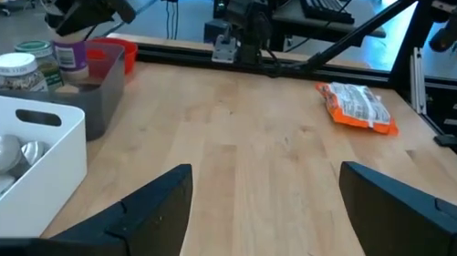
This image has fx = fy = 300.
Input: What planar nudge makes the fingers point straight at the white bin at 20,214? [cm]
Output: 19.7cm left, 10.6cm down
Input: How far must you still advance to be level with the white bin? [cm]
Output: 11.1cm
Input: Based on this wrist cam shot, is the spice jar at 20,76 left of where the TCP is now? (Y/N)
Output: Y
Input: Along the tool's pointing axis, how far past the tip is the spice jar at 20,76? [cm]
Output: 26.4cm
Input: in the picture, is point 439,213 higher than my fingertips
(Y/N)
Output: N
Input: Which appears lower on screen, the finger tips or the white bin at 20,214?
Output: the white bin at 20,214
